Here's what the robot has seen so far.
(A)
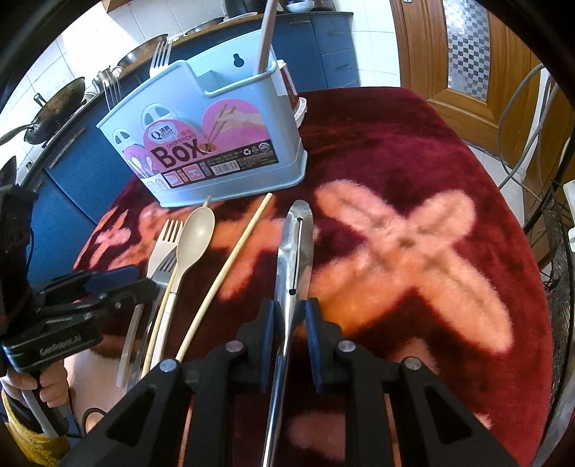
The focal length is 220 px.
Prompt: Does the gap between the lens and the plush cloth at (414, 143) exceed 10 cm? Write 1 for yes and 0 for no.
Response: 1

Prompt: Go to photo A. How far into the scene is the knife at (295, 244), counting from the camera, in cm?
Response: ~12.9 cm

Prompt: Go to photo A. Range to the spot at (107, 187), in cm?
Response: ~48.6 cm

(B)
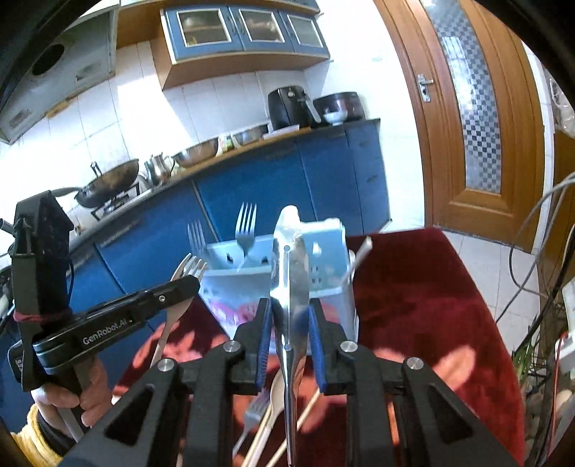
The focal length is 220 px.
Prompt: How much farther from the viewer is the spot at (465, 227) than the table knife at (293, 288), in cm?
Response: ~101.5 cm

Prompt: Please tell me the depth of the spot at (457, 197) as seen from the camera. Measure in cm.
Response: ~108.8 cm

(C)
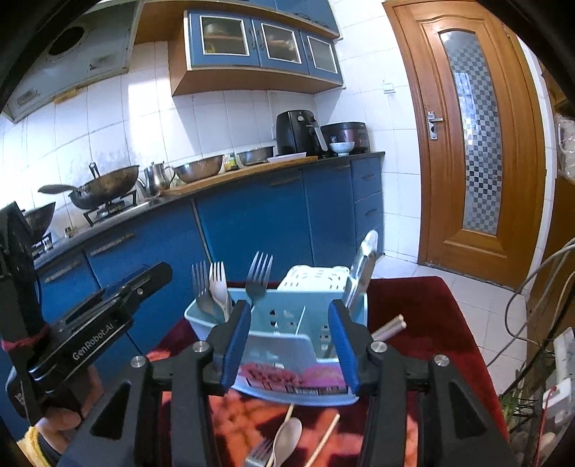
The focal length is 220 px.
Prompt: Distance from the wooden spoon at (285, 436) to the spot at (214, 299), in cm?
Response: ~19.2 cm

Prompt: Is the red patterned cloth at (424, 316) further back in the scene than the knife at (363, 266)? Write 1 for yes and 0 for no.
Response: 1

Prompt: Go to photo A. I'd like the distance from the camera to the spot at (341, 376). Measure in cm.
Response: ~6.8 cm

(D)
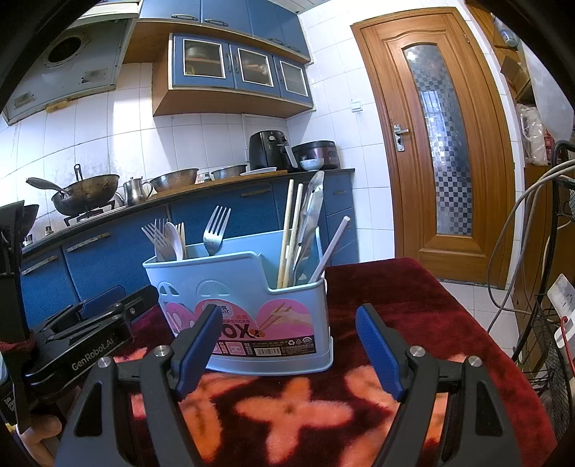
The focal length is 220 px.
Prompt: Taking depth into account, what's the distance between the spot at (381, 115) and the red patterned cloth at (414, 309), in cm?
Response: ~139.2 cm

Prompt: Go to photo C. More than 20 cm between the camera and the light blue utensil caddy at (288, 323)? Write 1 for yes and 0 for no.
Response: 1

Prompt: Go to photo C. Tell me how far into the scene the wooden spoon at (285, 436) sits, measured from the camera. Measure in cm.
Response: ~18.1 cm

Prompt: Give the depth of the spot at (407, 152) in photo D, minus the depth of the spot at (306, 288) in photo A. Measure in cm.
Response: 103.9 cm

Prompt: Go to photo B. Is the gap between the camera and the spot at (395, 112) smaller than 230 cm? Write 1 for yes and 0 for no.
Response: 1

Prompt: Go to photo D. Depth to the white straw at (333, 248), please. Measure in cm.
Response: ~16.5 cm

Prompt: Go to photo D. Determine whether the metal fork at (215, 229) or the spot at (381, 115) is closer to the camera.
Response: the metal fork at (215, 229)

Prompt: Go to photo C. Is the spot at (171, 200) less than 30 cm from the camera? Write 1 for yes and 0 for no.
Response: 0

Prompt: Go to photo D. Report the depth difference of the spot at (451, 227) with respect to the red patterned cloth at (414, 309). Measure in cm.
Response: ~86.5 cm

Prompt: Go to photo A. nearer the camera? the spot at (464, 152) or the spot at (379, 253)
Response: the spot at (379, 253)

